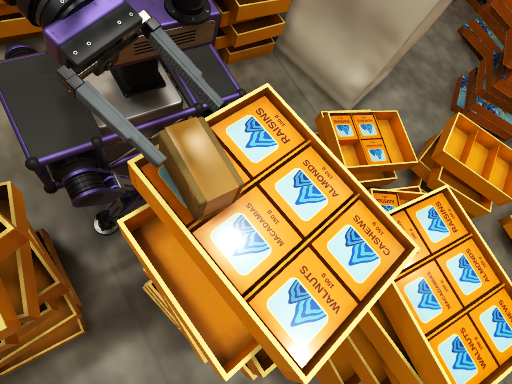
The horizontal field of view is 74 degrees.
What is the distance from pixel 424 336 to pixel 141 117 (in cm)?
86.9

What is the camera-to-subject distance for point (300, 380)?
436 millimetres

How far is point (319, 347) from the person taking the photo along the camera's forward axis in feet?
1.527

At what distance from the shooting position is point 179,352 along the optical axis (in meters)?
1.204

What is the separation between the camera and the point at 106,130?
0.919 metres

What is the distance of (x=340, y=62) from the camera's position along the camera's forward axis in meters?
1.692

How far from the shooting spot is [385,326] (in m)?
0.800

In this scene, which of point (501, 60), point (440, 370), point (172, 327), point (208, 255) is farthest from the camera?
point (501, 60)

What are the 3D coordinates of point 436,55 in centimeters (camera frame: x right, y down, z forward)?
(121.8, -92.1, 227.2)

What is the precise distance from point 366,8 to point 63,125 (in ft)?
4.217

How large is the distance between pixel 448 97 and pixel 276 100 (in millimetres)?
1978

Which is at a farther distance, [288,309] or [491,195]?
[491,195]

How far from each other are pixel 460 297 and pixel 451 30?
2.408 meters

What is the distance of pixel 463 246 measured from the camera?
0.784m

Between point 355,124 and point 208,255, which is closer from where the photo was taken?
point 208,255

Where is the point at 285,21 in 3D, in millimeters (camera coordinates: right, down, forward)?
(154, -891, 1760)

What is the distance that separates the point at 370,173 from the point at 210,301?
1266mm

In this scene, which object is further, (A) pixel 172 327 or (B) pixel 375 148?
(B) pixel 375 148

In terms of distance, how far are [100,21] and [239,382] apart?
1.241 metres

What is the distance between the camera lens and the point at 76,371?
1.107 m

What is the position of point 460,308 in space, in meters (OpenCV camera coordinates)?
(0.436, 0.248, 0.718)

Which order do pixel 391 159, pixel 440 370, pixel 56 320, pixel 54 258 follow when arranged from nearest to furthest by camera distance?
pixel 440 370
pixel 56 320
pixel 54 258
pixel 391 159

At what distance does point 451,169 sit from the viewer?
1558mm
